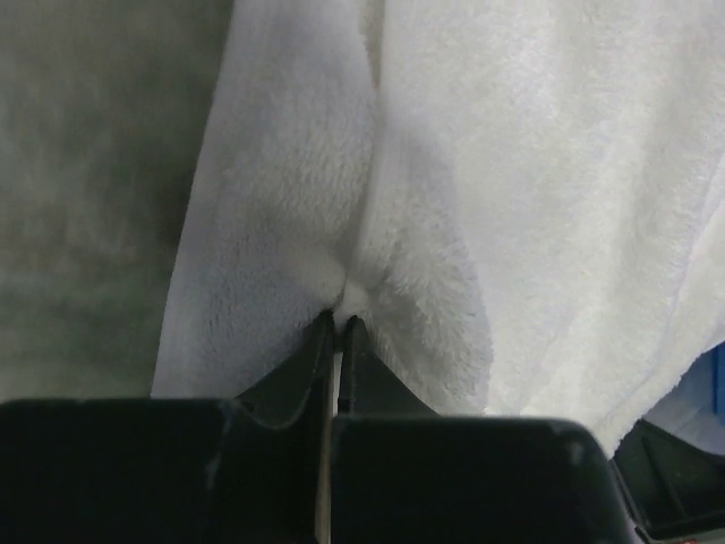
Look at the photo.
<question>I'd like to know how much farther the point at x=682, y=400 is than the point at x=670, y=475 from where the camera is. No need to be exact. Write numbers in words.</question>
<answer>Eighteen centimetres.</answer>
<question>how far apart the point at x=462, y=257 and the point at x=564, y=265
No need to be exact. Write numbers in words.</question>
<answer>Seven centimetres.</answer>
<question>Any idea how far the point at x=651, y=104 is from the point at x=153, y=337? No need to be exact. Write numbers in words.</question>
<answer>Twenty centimetres.</answer>
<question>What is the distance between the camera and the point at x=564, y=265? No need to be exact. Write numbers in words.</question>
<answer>Nineteen centimetres.</answer>
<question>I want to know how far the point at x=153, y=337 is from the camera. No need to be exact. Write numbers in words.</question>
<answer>Twelve centimetres.</answer>
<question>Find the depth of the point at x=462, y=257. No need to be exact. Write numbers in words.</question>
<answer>Fifteen centimetres.</answer>
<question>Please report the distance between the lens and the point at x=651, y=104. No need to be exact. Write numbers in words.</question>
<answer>Seventeen centimetres.</answer>
